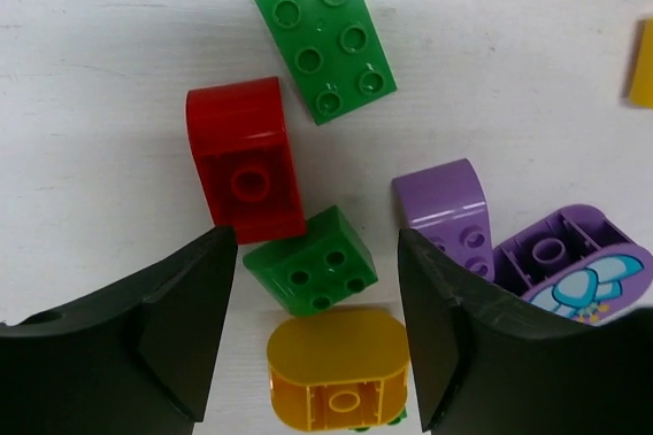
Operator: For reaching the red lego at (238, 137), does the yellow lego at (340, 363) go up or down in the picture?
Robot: up
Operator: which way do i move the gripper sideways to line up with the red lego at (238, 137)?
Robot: left
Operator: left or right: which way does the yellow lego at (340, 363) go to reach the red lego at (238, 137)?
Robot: left
